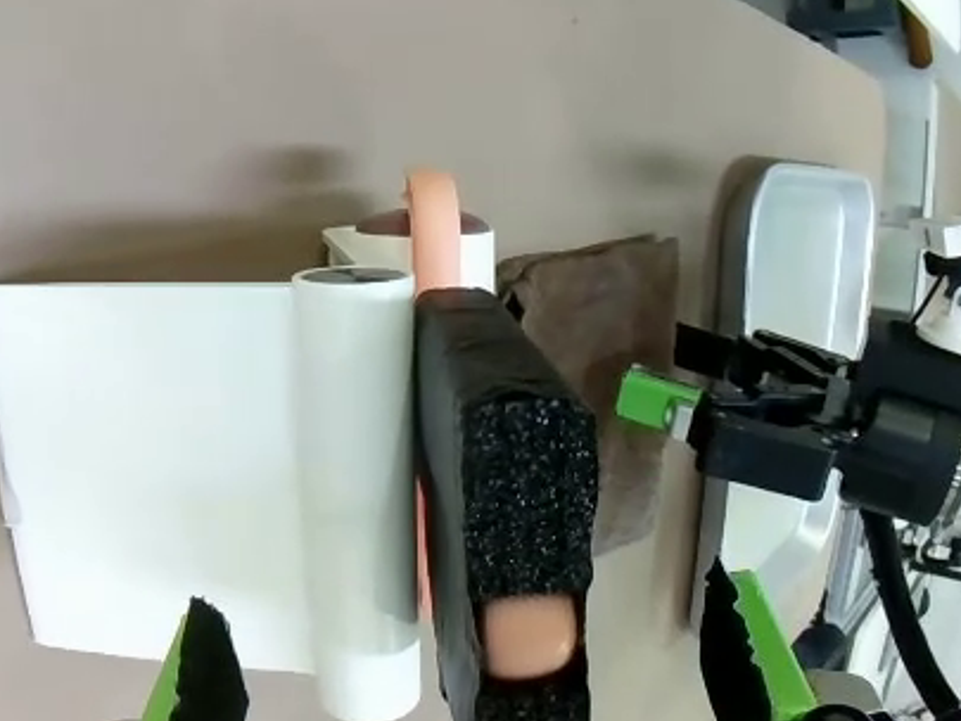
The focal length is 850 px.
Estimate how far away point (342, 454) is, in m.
0.177
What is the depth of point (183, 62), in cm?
22.2
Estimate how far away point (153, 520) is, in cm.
20.3
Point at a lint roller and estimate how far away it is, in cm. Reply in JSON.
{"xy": [357, 494], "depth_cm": 18.0}
